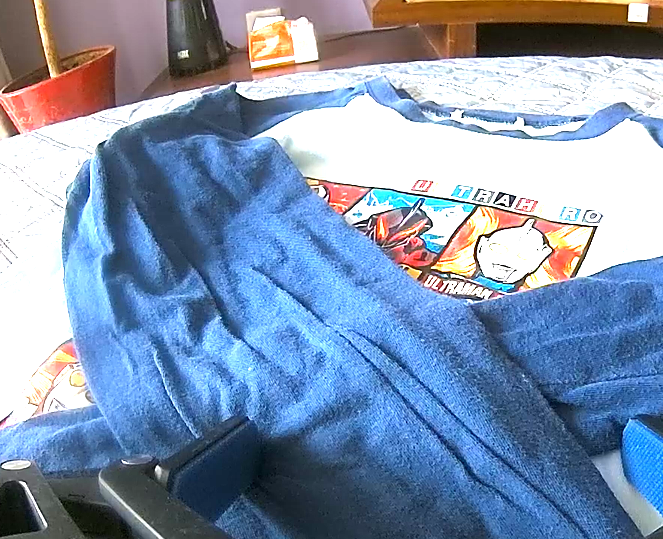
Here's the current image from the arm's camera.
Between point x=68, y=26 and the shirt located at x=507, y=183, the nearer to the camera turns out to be the shirt located at x=507, y=183.
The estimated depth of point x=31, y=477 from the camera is 0.090m.
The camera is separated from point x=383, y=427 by 0.128m.
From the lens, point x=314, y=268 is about 0.179m away.
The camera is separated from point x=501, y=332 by 0.144m.
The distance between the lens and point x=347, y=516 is 0.120m.
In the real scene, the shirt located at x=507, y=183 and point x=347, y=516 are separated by 0.163m, point to point.
